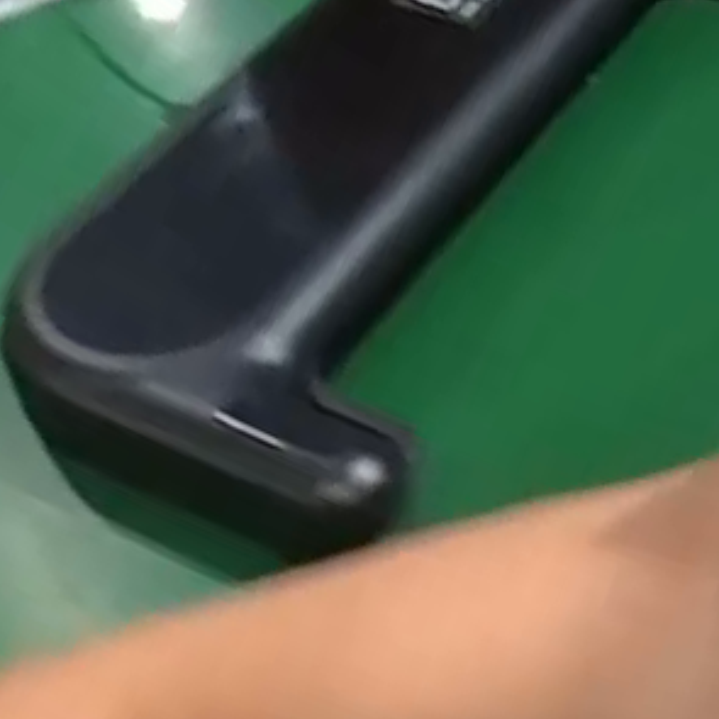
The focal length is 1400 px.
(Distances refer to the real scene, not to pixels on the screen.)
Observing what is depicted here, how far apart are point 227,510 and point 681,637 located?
1.022 ft

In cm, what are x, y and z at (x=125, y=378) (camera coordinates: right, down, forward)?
(-8.7, 0.8, 54.6)

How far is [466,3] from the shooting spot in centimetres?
68.9

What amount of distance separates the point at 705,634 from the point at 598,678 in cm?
2.2

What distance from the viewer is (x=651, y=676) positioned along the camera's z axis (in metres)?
0.242

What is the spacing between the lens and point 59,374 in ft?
1.835

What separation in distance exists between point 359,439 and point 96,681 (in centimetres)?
21.0

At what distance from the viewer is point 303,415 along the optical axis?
522mm

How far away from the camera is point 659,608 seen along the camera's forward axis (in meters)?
0.241

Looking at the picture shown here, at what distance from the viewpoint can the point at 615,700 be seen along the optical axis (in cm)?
24.6

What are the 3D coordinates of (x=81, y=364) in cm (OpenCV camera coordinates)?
(-10.5, 0.3, 55.6)

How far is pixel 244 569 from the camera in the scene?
0.540 meters

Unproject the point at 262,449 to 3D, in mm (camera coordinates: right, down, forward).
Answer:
(-35, 33, 522)

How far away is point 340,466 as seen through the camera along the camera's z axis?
50.8 centimetres

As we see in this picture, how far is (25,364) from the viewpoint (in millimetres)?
566
